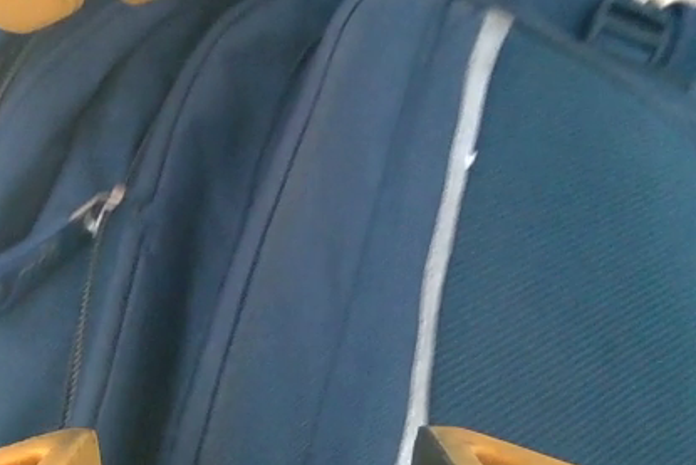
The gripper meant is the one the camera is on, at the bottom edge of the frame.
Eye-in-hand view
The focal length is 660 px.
Does the end effector need a leftward or rightward shift to align with the bag seen at (394, 242)?
right

What is the depth value of the bag seen at (394, 242)?
approx. 17.5cm

